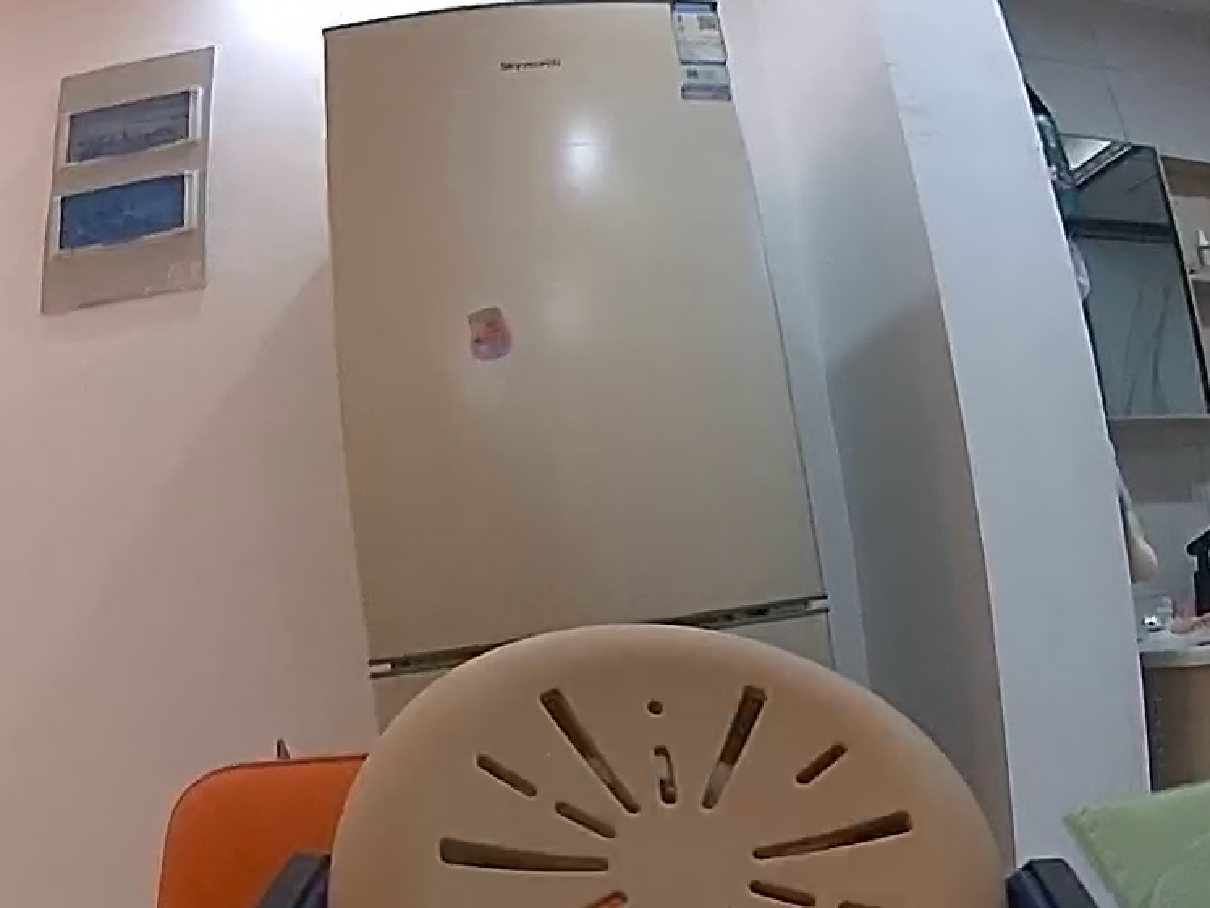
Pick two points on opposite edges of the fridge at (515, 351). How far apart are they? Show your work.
Real size ≈ 52.1 cm
Edge pixels: (340, 376), (776, 316)
Apparent size = sqrt((776 - 340)^2 + (376 - 316)^2) = 440 px
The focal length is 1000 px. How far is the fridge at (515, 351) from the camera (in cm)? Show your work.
Distance from the camera = focal length * real size / apparent size = 1000 * 52.1 / 440 = 118.4 cm
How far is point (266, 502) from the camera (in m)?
1.53
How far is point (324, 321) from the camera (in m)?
1.57
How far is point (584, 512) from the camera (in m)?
1.11
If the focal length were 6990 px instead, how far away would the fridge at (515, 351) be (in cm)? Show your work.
Distance from the camera = focal length * real size / apparent size = 6990 * 52.1 / 440 = 827.7 cm
